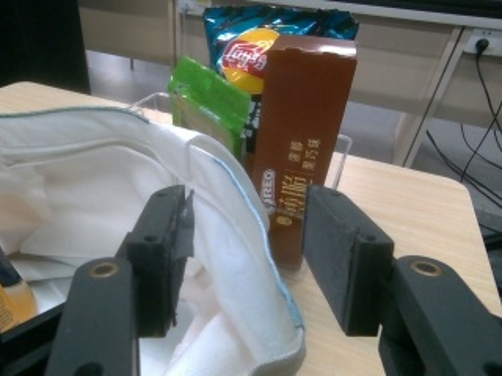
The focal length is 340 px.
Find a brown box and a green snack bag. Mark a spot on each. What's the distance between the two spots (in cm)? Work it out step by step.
Brown box: at (311, 66), depth ~ 20.3 cm
Green snack bag: at (209, 102), depth ~ 26.6 cm
Difference in the image plane ~ 6.2 cm
Depth difference = 26.6 - 20.3 = 6.3 cm
Distance = sqrt(difference in the image plane**2 + depth difference**2) = sqrt(6.2**2 + 6.3**2) = 8.8 cm
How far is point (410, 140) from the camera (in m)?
1.526
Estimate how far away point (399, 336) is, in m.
0.068
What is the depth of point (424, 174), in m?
0.459
